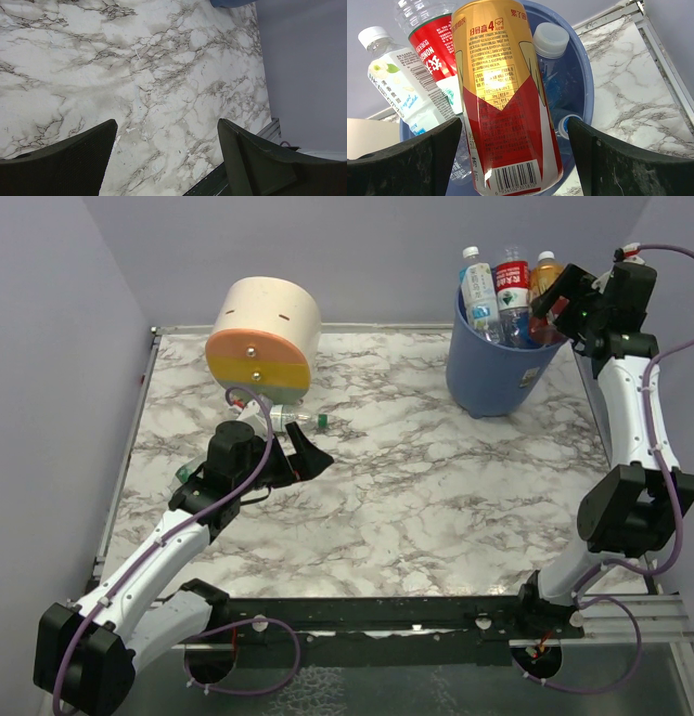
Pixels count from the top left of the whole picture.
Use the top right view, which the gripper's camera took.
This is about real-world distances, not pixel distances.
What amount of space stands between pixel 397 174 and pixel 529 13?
7.58 inches

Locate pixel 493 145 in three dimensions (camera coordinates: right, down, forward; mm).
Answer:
(-18, 30, 116)

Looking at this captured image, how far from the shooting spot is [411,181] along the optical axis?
82 mm

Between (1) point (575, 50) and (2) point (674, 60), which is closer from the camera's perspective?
(1) point (575, 50)

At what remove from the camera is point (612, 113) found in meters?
0.385

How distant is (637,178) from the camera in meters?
0.060

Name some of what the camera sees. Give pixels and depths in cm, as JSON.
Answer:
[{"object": "orange bottle", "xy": [506, 93], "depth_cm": 11.8}]

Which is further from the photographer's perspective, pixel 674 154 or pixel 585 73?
pixel 674 154

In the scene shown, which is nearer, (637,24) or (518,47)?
(518,47)

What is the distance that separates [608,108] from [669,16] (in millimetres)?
211

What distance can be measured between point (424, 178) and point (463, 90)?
0.059 metres

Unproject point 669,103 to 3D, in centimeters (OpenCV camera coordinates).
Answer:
(29.1, 1.0, 34.8)

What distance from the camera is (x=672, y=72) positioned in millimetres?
361

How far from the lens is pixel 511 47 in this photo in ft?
0.406

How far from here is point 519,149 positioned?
0.115 meters

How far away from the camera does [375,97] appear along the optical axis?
0.629 m

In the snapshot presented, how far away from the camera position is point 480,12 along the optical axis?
0.126 m

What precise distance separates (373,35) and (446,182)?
7.51 inches
